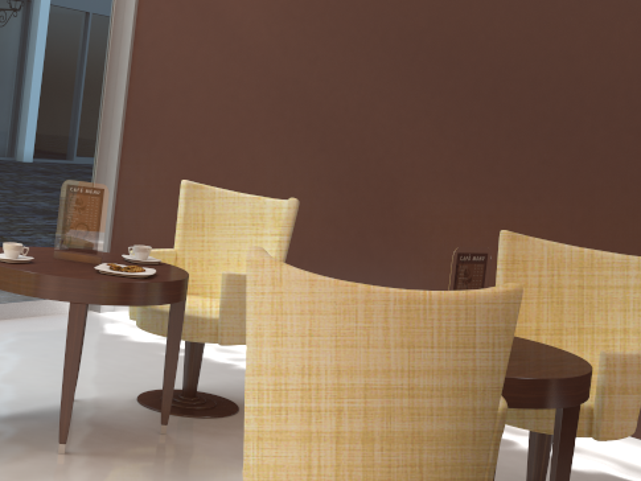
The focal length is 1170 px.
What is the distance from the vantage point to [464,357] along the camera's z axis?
2957 mm

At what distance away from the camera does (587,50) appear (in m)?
5.72

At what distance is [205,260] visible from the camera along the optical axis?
577 cm

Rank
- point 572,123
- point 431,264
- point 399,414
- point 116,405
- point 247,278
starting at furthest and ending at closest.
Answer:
point 431,264 > point 572,123 > point 116,405 > point 247,278 > point 399,414

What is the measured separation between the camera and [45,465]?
4.35 meters

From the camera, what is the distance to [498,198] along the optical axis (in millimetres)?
6034

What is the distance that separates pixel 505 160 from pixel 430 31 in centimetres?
83

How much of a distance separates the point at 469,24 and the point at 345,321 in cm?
354

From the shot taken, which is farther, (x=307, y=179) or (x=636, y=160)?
(x=307, y=179)

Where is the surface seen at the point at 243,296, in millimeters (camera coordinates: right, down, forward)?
(-339, 246, 5194)

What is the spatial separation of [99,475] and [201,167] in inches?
122

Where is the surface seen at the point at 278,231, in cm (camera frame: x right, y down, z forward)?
(-20, -4, 553)

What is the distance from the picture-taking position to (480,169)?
6.10 m

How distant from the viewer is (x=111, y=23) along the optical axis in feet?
24.0

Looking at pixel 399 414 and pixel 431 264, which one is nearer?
pixel 399 414

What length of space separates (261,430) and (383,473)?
356mm

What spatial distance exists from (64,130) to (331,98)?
171cm

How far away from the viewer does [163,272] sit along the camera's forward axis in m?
4.86

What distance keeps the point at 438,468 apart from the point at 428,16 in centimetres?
371

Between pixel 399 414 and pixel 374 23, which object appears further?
pixel 374 23

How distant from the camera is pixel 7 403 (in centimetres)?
511

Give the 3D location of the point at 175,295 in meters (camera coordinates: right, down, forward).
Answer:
(-0.58, 0.22, 4.70)

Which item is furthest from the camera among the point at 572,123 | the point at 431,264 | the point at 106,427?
the point at 431,264
